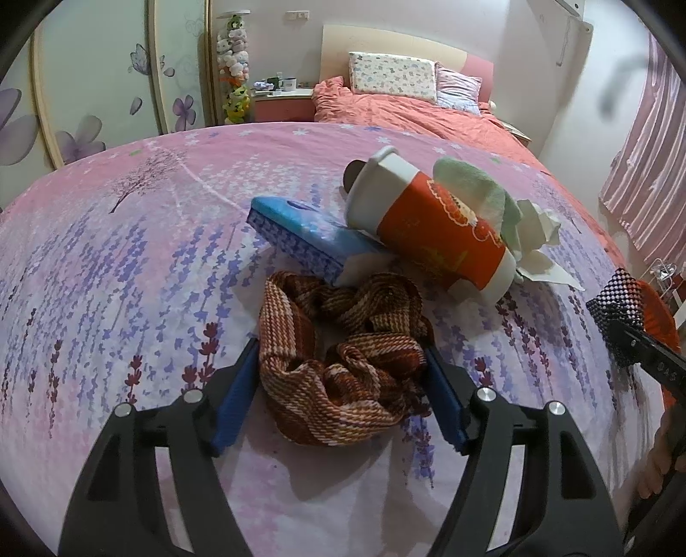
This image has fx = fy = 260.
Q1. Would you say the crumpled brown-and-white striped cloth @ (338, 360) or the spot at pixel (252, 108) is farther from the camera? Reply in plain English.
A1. The spot at pixel (252, 108) is more distant.

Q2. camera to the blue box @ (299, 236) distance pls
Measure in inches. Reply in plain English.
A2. I'd say 4.8in.

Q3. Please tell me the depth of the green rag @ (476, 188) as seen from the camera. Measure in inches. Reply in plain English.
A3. Estimated at 5.5in.

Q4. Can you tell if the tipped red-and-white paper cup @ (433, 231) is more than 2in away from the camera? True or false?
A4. true

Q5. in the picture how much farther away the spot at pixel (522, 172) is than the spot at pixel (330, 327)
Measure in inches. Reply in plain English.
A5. Around 7.7in deeper.

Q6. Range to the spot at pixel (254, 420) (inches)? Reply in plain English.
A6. 4.0in or so.

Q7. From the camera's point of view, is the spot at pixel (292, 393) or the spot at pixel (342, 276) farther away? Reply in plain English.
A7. I think the spot at pixel (342, 276).

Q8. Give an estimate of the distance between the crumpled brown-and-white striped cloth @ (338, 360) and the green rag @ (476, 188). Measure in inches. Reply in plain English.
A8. Close to 5.0in.

